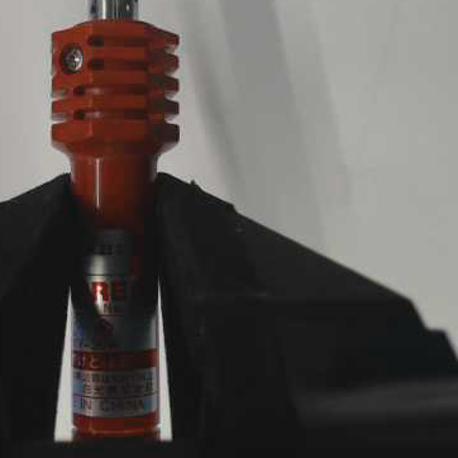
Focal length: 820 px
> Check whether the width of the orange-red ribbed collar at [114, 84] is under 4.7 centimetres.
yes
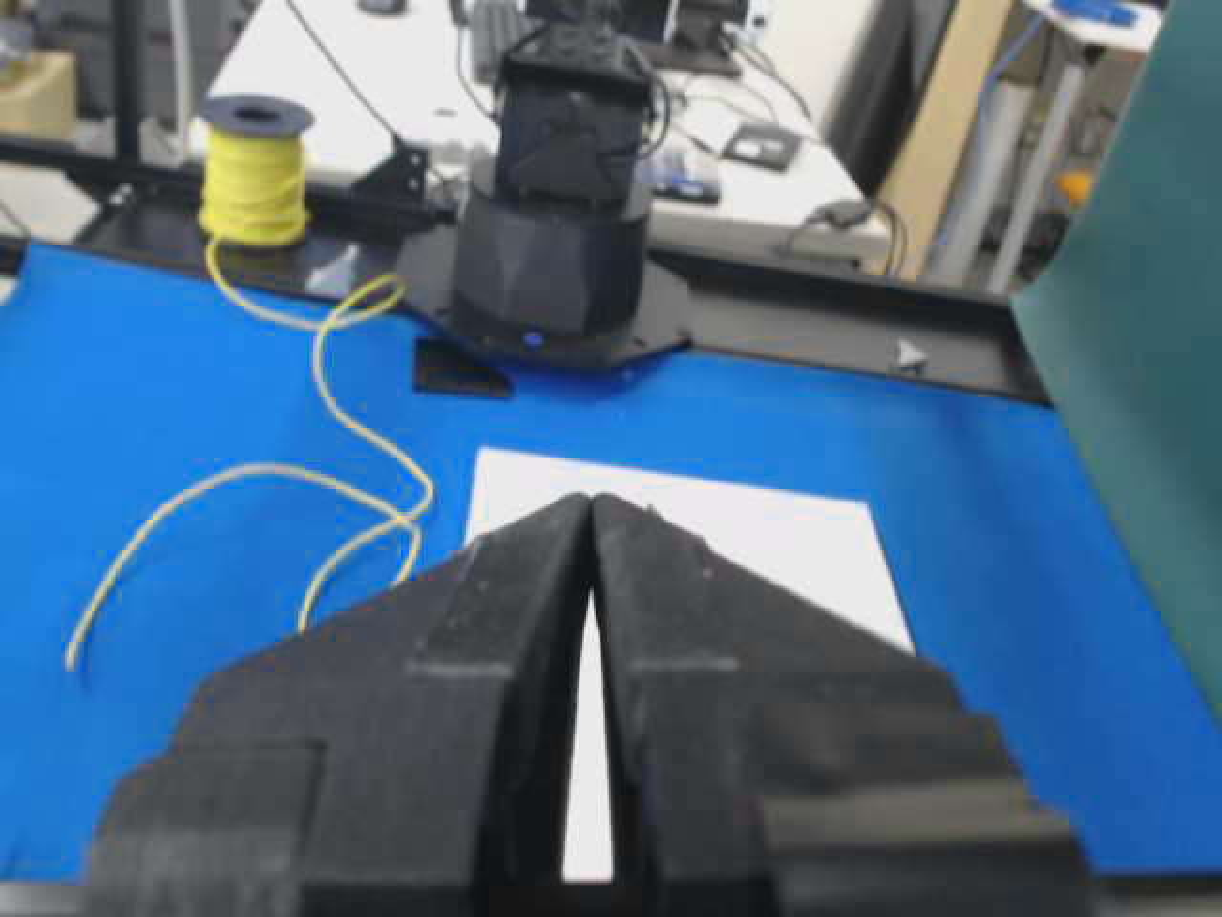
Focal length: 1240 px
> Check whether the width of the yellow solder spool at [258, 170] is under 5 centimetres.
no
